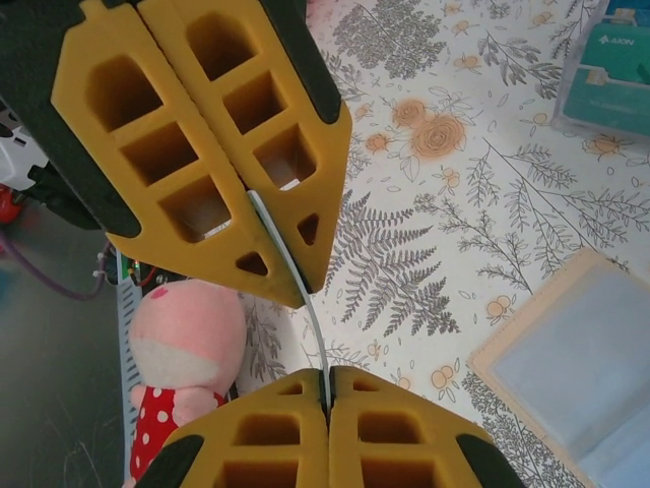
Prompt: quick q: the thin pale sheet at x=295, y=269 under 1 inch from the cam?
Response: No

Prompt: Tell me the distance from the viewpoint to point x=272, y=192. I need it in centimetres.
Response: About 7.8 centimetres

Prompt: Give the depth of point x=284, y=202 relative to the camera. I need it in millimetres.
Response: About 79 millimetres

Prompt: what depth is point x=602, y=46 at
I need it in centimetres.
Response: About 25.1 centimetres

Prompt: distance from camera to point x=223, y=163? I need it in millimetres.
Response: About 74 millimetres

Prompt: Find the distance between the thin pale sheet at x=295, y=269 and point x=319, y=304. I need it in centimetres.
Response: About 25.9 centimetres

